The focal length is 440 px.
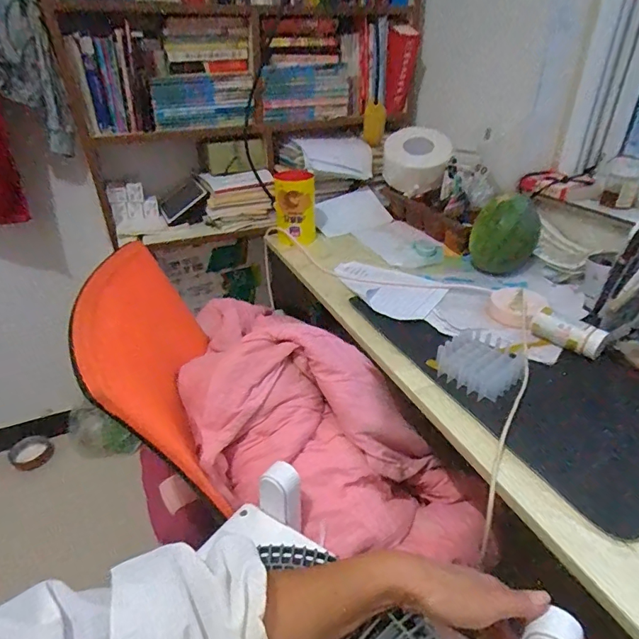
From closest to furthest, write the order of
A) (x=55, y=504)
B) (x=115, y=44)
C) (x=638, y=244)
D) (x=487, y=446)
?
(x=487, y=446), (x=638, y=244), (x=115, y=44), (x=55, y=504)

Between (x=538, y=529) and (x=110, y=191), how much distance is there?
1.335 metres

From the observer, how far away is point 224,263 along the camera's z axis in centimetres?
144.4

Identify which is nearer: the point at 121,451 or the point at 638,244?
the point at 638,244

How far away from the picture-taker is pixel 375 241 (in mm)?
1237

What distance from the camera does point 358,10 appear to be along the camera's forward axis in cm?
129.1

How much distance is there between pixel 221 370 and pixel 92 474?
118.4cm

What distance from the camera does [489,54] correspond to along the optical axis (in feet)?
3.964

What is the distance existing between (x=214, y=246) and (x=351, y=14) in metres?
0.798

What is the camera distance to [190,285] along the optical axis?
144.8cm

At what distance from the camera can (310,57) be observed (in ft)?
4.249

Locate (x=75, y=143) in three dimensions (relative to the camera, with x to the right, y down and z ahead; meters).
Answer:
(-0.646, -0.466, 1.155)

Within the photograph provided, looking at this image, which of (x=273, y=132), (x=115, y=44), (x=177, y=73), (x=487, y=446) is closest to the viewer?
(x=487, y=446)

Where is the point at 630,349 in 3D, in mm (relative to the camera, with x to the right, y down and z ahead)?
(509, 49, 714)

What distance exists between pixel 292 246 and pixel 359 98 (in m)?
0.552

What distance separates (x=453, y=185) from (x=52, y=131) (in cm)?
103.5

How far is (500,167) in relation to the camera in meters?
1.201

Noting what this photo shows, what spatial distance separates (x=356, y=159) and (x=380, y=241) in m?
0.299

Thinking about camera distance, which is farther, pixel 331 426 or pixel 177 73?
pixel 177 73

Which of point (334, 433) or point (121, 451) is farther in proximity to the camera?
point (121, 451)

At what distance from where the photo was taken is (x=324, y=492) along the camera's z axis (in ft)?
1.877

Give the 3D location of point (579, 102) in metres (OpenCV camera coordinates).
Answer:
(0.648, -0.540, 1.087)

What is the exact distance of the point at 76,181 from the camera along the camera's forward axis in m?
1.259
